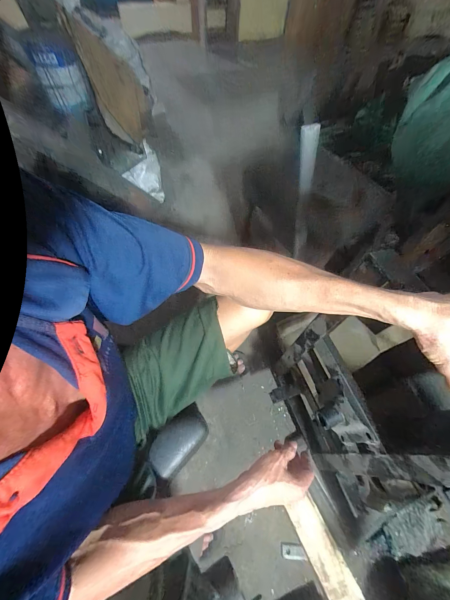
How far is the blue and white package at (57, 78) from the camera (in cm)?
107.3
